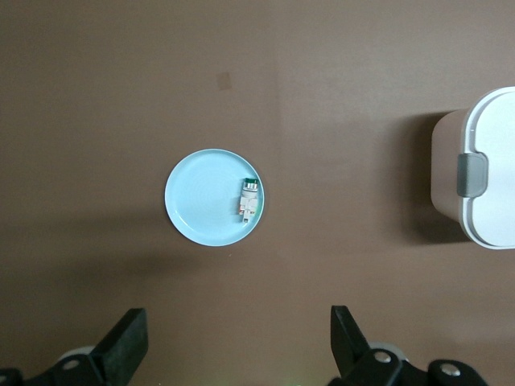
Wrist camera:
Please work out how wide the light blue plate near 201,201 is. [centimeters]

Roughly 18.6 cm

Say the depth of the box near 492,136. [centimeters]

Roughly 43.7 cm

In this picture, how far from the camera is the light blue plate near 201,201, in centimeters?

Roughly 59.4 cm

